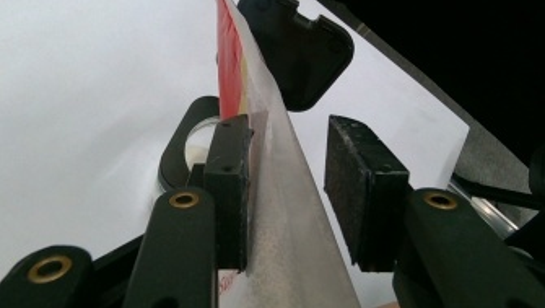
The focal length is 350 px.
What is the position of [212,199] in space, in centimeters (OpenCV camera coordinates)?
(-1.3, 1.0, 7.7)

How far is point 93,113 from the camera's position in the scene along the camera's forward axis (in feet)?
0.932

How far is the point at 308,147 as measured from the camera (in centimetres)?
35.4

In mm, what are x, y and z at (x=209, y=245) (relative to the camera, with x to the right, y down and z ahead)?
(-11, 16, 63)

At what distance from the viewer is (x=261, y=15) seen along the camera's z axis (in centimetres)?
19.7

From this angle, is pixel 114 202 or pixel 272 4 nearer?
pixel 272 4

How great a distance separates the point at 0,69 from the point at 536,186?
1.597ft

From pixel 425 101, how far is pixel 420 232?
0.417 metres

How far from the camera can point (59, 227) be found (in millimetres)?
244

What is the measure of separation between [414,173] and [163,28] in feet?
0.999

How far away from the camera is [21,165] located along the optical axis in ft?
0.816

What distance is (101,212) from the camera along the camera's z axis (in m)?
0.258

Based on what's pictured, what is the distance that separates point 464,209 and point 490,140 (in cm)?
165.3

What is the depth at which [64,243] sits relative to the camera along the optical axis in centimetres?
24.1

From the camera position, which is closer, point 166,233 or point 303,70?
point 166,233

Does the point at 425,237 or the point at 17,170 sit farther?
the point at 17,170

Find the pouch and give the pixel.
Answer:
(267, 157)

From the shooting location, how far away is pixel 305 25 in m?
0.195
